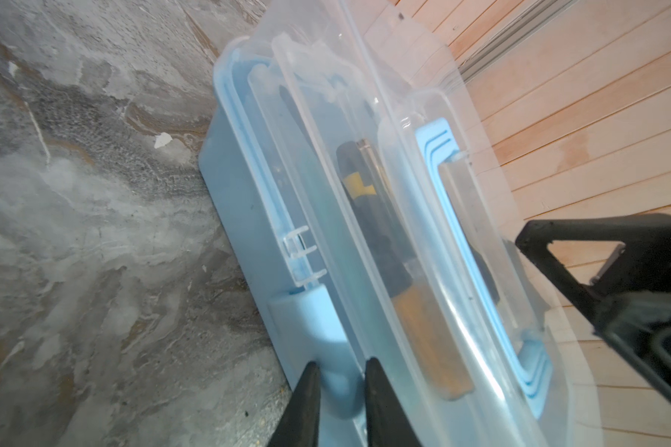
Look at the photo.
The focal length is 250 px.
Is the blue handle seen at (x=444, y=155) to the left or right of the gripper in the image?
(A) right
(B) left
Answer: (A) right
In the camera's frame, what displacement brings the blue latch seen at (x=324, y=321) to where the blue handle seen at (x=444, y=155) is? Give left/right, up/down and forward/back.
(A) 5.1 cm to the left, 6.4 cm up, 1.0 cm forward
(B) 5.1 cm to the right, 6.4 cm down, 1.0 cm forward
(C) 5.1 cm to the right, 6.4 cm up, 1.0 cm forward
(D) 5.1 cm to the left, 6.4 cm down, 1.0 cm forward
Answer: (C) 5.1 cm to the right, 6.4 cm up, 1.0 cm forward
